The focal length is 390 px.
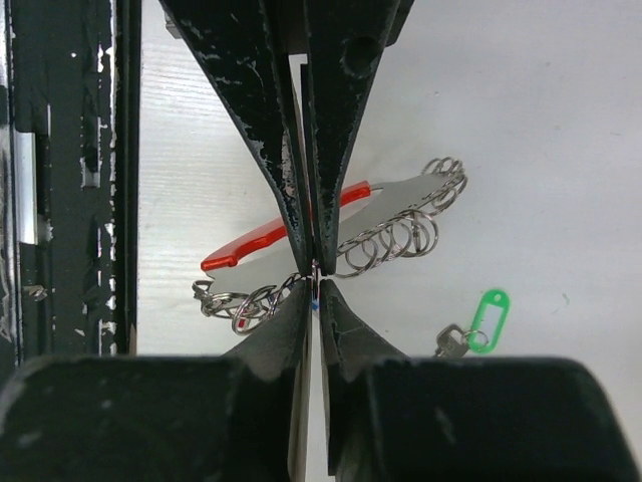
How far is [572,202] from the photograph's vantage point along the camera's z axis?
0.277m

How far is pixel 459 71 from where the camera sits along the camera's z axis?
0.847ft

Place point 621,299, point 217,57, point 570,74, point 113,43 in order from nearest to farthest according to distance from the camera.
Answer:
1. point 217,57
2. point 113,43
3. point 570,74
4. point 621,299

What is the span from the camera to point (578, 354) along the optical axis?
0.293m

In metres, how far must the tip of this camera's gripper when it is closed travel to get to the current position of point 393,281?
0.134

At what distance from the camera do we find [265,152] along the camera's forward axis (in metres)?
0.100

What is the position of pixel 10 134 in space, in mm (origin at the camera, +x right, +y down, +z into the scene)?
(-187, -65, 234)

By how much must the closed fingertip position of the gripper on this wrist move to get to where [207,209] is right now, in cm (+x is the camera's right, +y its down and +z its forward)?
(-7.2, -3.8, 10.5)

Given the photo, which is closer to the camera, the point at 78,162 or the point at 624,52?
the point at 78,162

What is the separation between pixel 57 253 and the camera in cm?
24.7

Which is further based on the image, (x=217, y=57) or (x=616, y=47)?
(x=616, y=47)

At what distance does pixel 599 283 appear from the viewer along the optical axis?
0.942ft

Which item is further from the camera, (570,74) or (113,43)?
(570,74)

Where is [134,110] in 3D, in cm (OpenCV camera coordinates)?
(-11.6, -8.2, 24.3)

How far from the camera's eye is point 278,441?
6.2 centimetres

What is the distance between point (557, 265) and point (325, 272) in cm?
22.4

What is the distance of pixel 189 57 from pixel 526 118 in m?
0.226

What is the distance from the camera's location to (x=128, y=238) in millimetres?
252

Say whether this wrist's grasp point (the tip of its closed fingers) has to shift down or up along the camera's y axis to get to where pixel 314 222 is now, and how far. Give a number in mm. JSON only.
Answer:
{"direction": "up", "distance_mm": 23}

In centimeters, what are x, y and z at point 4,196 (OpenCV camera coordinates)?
(-19.4, -2.8, 23.8)

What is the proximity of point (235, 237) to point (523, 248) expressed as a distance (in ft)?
0.663

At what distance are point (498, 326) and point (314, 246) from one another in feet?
0.682

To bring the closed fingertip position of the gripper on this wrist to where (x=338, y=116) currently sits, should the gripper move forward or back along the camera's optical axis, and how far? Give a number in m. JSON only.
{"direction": "back", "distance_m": 0.056}

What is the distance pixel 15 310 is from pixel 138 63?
6.87 inches

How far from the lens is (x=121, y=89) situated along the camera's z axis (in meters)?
0.240

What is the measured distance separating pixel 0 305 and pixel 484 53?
1.154 feet

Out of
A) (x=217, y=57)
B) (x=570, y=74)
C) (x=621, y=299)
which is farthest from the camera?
(x=621, y=299)
